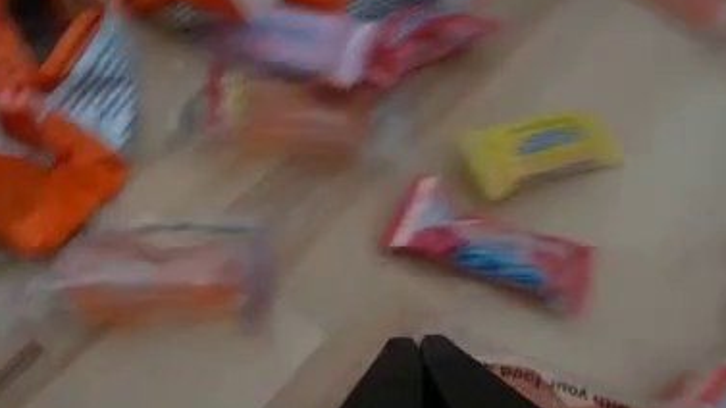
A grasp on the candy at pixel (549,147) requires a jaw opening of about 0.7 inches.
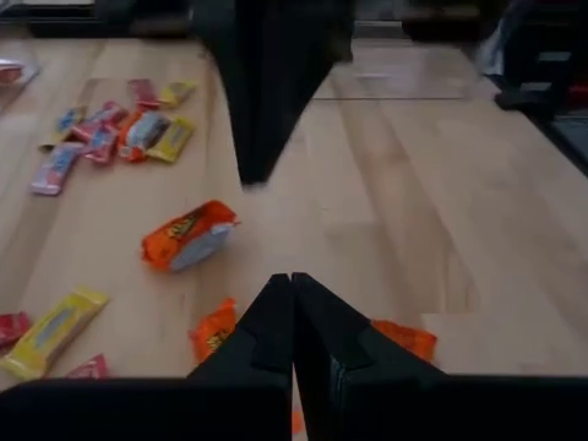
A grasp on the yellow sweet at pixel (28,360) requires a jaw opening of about 0.8 inches.
